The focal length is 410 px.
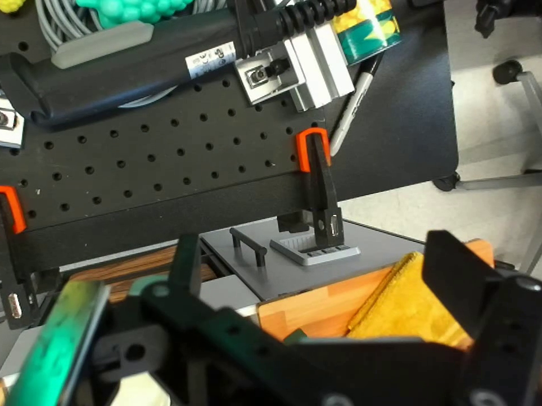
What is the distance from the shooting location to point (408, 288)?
0.607 m

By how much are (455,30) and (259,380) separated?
4.653 ft

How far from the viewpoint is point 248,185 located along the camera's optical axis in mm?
380

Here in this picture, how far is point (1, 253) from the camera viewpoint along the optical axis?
289mm

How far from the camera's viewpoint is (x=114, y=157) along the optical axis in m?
0.333

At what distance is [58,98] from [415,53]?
0.330m

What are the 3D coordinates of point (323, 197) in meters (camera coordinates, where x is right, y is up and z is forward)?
(0.046, 0.005, 0.368)

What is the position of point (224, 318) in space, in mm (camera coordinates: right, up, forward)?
(-11, -26, 94)

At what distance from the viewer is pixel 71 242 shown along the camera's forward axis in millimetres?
338

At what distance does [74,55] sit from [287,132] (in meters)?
0.187

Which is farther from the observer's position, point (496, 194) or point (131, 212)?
point (496, 194)

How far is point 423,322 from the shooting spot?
624 mm

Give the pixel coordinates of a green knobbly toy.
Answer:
(136, 9)

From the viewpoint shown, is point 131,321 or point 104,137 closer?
point 131,321

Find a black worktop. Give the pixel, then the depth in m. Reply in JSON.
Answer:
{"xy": [139, 174], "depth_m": 0.341}

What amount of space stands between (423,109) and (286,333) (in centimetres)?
34.1

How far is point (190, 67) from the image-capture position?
303 millimetres

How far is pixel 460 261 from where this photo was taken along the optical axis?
5.39 inches

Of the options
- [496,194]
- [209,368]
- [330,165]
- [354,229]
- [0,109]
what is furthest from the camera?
[496,194]
